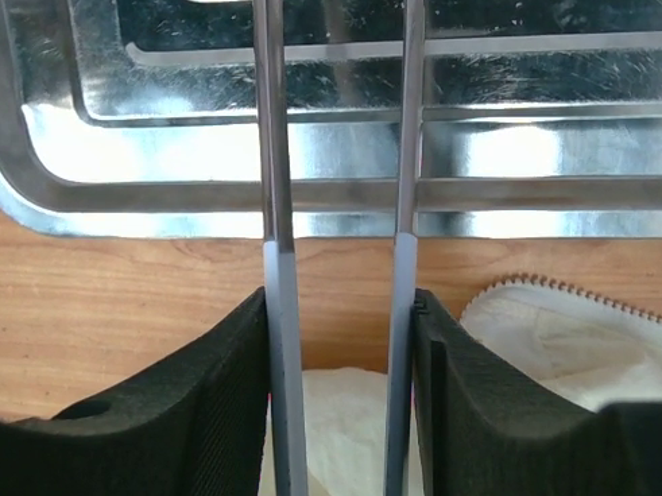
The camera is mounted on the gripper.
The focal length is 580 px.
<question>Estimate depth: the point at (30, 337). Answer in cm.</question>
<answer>26.1</answer>
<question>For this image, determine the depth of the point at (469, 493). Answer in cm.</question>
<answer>6.2</answer>
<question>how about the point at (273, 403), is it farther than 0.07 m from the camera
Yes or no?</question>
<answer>Yes.</answer>
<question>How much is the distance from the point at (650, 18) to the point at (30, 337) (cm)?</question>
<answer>27.3</answer>
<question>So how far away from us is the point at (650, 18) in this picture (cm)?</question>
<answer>18.0</answer>
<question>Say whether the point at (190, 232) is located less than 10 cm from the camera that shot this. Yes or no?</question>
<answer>No.</answer>
